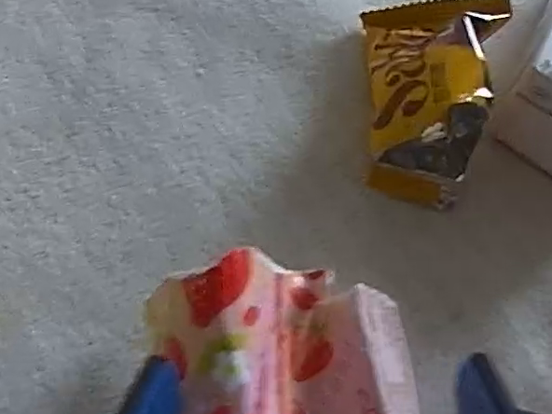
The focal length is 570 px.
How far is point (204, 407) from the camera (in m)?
0.111
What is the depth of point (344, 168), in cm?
18.4
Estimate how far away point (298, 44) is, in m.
0.201
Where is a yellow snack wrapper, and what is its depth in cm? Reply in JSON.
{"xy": [421, 49], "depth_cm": 17.1}
